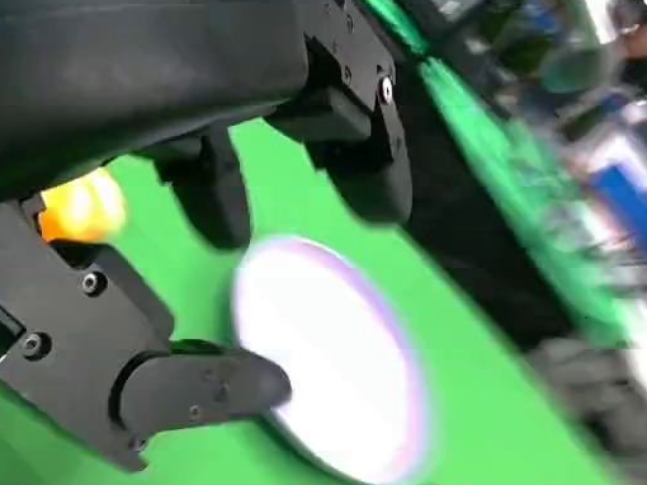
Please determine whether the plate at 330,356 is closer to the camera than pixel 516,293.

yes

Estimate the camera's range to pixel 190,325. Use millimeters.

about 308 mm

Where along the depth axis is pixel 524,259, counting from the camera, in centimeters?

about 99 cm

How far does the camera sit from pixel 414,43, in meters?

about 0.97 m

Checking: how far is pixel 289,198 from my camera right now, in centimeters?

about 49 cm

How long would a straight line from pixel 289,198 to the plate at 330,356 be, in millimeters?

about 169 mm

